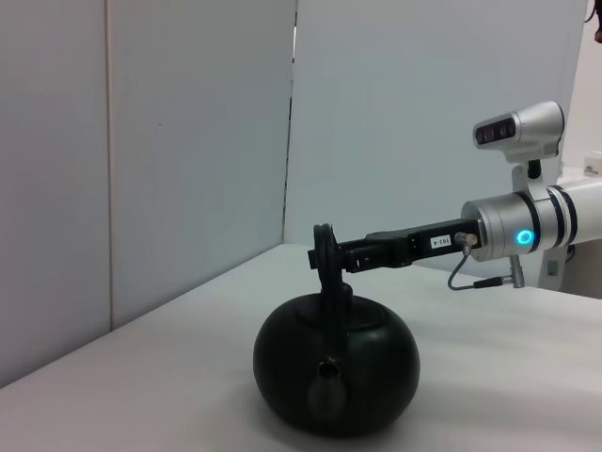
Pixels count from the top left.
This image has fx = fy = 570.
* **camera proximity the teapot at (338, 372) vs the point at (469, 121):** the teapot at (338, 372)
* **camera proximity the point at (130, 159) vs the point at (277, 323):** the point at (277, 323)
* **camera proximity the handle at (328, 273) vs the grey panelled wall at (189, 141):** the handle
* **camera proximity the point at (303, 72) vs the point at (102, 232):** the point at (102, 232)
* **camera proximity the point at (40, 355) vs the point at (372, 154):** the point at (40, 355)
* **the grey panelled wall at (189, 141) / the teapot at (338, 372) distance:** 37.4 cm
